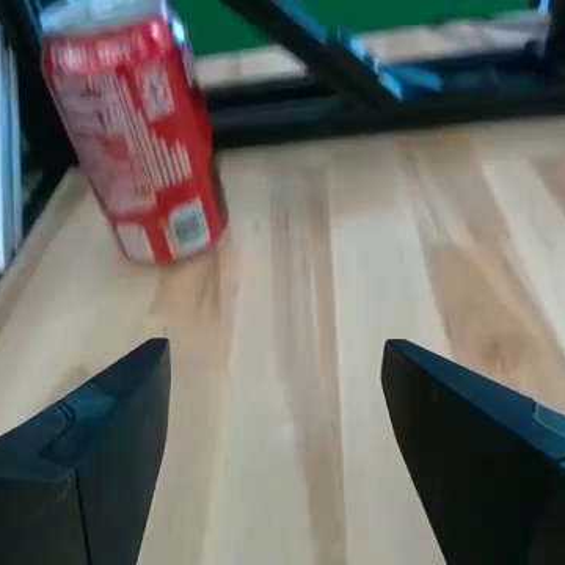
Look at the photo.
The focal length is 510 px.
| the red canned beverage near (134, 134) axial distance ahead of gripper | 12.9 centimetres |
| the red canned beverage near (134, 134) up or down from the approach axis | up |
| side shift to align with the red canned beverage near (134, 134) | left 5.6 centimetres |
